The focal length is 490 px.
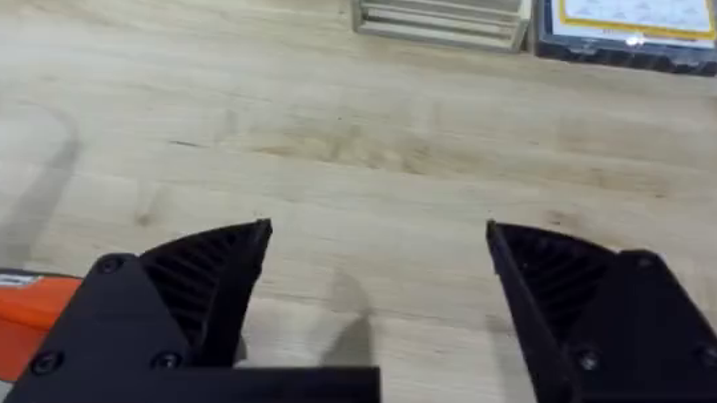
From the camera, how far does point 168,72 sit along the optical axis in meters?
0.521

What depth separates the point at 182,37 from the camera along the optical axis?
0.540m

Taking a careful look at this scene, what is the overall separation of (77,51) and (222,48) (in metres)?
0.158

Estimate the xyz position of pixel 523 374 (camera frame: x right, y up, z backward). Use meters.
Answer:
(0.132, -0.138, -0.389)

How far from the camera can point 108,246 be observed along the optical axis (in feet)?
1.451

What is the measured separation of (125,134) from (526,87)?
41.0cm

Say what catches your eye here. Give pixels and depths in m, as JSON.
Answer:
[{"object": "light plank wooden table", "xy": [382, 154], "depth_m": 0.472}]

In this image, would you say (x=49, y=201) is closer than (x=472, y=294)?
No

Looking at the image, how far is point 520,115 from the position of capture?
1.596 ft

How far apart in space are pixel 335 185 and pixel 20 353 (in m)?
0.267

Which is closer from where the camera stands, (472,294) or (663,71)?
(472,294)

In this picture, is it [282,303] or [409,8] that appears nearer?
[282,303]

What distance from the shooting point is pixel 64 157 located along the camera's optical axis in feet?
1.579

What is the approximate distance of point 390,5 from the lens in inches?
20.22

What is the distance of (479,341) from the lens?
40.0 centimetres

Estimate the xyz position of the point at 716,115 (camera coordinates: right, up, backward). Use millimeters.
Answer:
(363, 88, -479)

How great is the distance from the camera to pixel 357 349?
1.313 feet

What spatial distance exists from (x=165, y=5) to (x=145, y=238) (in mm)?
285
